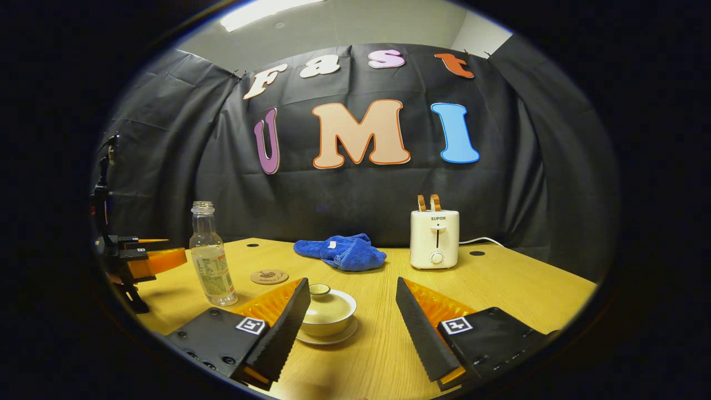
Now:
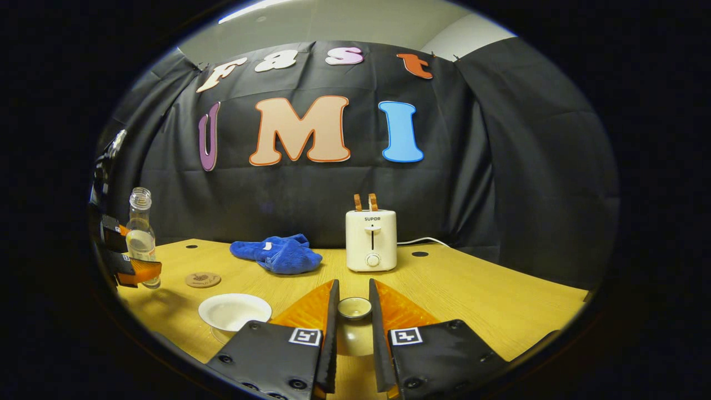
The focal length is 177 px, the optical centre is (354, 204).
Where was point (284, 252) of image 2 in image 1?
[352, 250]
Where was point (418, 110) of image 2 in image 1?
[469, 110]
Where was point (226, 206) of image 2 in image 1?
[289, 207]
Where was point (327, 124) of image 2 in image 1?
[385, 128]
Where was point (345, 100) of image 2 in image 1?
[399, 103]
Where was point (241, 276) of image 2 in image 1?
[309, 273]
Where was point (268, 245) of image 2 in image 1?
[332, 244]
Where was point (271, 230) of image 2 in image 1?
[334, 230]
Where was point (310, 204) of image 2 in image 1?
[374, 205]
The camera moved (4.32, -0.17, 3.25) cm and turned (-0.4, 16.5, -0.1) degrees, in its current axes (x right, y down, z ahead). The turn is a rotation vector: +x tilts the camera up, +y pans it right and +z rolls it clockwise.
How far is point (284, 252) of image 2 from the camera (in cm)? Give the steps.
Same point in image 1: (352, 250)
Lens distortion: too large to triangulate
Estimated depth ≈ 41.6 cm
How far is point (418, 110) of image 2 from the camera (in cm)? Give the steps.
Same point in image 1: (469, 110)
Lens distortion: too large to triangulate
Estimated depth ≈ 64.4 cm
